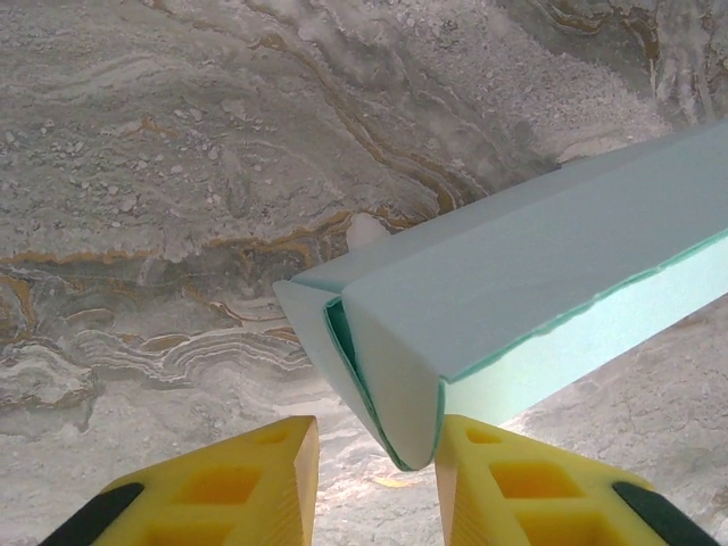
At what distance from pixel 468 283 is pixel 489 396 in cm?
2.5

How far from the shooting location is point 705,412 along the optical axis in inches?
10.02

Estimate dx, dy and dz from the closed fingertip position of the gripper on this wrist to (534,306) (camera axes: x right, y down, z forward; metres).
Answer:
(0.033, -0.028, 0.000)

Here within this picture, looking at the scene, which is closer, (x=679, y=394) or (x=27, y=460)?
(x=27, y=460)

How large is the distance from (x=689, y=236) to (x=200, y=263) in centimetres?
16.3

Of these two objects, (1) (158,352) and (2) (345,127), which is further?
(2) (345,127)

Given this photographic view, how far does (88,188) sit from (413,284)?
13.9 cm

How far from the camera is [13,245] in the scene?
16.2 centimetres

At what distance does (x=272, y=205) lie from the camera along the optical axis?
0.618 feet

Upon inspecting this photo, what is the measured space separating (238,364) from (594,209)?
0.465 ft

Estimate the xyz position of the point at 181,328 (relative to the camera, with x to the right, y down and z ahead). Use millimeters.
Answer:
(-75, 22, 177)

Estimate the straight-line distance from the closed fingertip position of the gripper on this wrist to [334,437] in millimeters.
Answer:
108

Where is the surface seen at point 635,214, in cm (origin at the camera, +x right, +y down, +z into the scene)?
(6.9, -1.5, 11.6)

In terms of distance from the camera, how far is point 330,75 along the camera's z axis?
0.645 feet

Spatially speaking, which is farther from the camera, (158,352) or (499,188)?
(499,188)

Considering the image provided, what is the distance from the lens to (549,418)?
225 mm

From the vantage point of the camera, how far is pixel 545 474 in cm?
6.9

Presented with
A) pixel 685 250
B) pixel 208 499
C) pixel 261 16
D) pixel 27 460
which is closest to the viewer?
pixel 208 499

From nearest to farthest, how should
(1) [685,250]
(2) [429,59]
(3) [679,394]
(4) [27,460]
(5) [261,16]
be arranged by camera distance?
(1) [685,250] < (4) [27,460] < (5) [261,16] < (2) [429,59] < (3) [679,394]

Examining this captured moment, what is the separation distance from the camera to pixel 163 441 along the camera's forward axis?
174mm

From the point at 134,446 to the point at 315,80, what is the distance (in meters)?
0.168

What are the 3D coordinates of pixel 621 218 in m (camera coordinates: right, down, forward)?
(0.065, -0.014, 0.115)

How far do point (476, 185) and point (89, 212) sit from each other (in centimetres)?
16.6

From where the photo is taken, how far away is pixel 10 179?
0.162 meters

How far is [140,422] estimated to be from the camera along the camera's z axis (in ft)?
0.565

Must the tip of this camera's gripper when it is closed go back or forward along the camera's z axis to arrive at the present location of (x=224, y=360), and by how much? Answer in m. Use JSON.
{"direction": "forward", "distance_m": 0.089}

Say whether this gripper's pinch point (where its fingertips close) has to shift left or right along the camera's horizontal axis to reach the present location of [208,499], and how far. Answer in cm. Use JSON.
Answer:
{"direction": "left", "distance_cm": 2.7}
